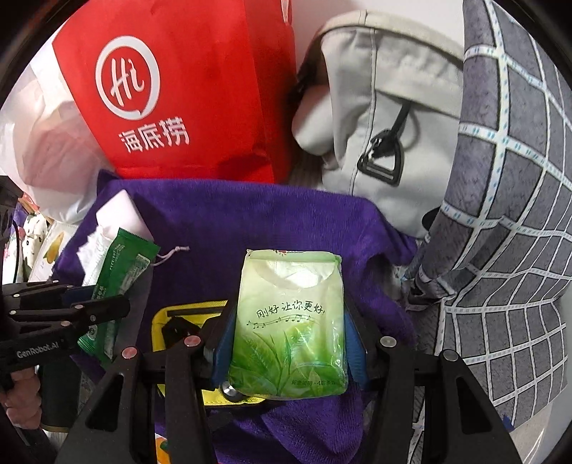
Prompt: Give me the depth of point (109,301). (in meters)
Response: ~0.123 m.

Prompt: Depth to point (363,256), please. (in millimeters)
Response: ~134 mm.

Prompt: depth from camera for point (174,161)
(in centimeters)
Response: ~18.2 cm.

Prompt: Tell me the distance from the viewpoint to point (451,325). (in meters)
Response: ~0.122 m.

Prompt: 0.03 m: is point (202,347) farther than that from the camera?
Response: Yes.

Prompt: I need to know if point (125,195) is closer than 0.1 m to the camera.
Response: No.

